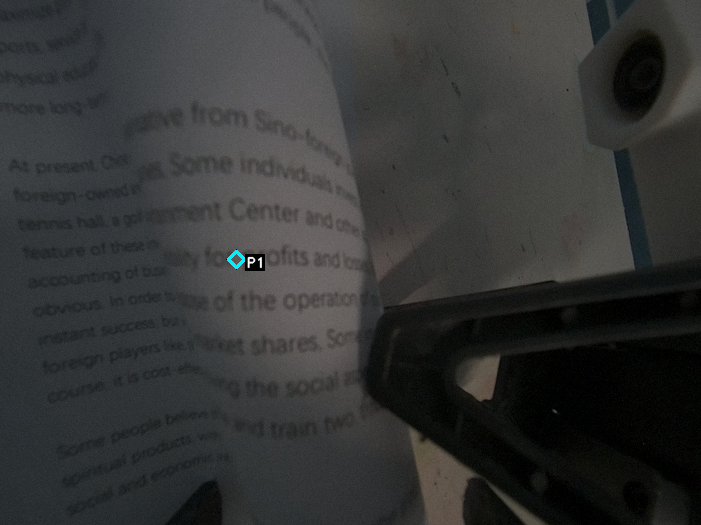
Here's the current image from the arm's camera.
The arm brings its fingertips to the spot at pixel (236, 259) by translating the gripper 0.8 inches to the left, 2.6 inches up and 0.0 inches forward.
